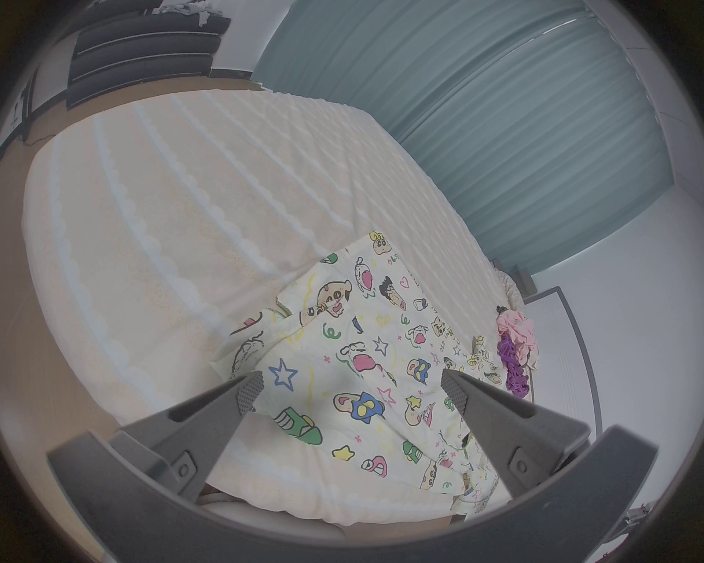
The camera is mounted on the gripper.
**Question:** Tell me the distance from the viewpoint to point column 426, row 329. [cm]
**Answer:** 32.9 cm

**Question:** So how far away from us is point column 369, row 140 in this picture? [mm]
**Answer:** 641 mm

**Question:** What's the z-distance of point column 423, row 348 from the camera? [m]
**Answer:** 0.304 m

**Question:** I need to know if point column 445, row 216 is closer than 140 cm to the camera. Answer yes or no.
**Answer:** yes

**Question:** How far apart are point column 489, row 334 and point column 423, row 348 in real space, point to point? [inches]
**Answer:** 18.8 in

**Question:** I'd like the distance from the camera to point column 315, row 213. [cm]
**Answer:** 27.3 cm

